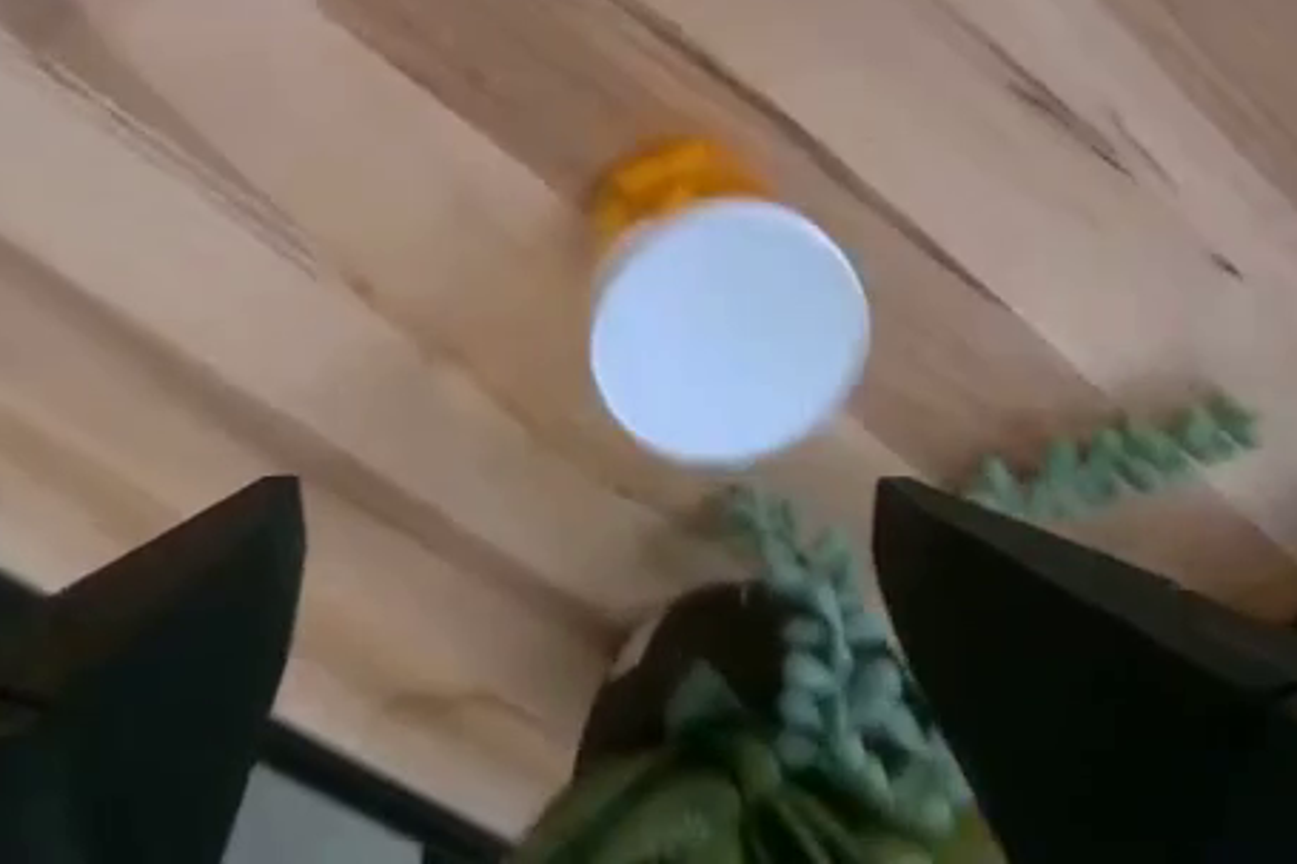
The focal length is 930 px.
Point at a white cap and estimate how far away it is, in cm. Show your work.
Pixel: (725, 315)
Endpoints: (591, 333), (865, 333)
Size in the image = 865 - 591 = 274 px
Real size: about 4.4 cm
Depth = focal length * real size / size in the image = 930 * 4.4 / 274 = 14.9 cm
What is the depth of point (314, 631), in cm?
26.4
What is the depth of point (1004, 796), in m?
0.083
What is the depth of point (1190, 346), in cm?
21.6
